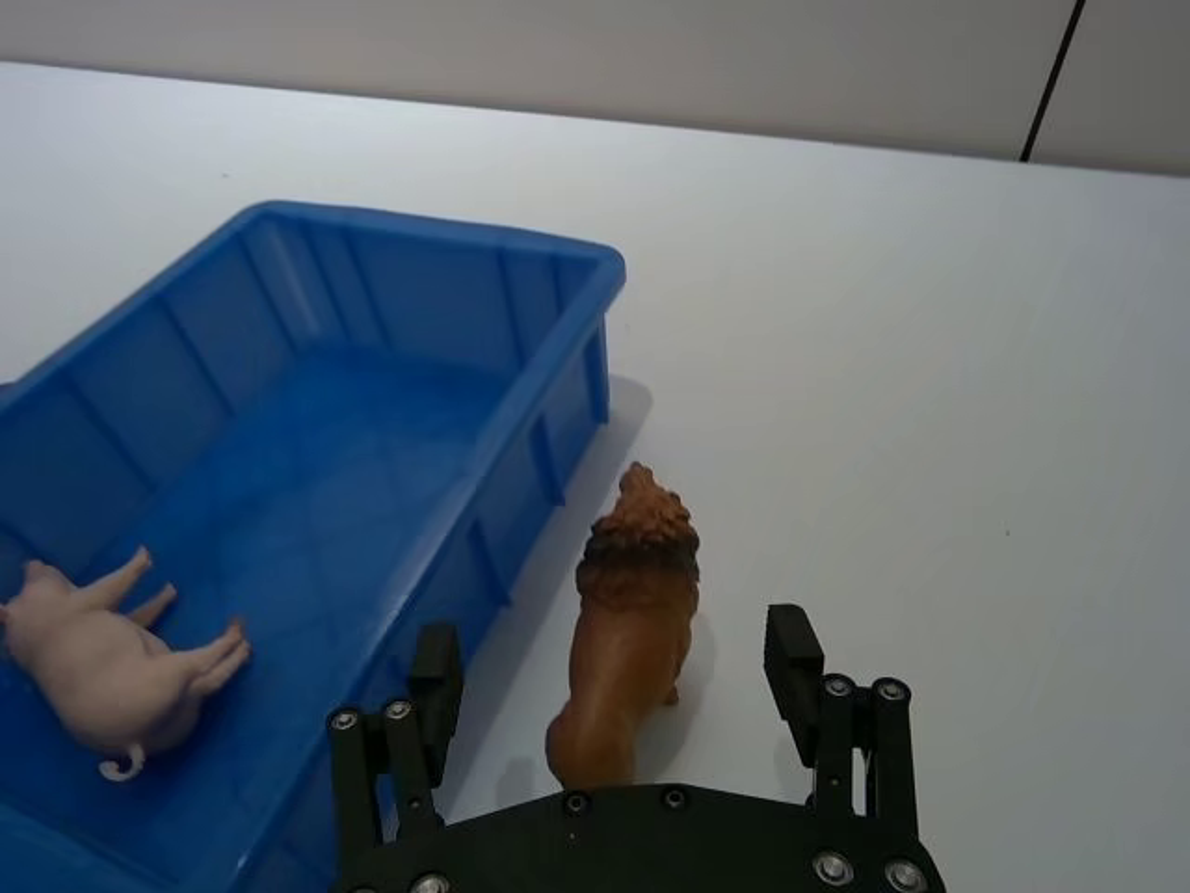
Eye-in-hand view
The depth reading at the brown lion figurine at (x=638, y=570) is 19.1 cm.
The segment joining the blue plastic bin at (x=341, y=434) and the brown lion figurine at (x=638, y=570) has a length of 17.9 cm.
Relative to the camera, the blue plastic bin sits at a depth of 31.8 cm.
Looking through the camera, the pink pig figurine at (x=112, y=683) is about 20.8 cm away.
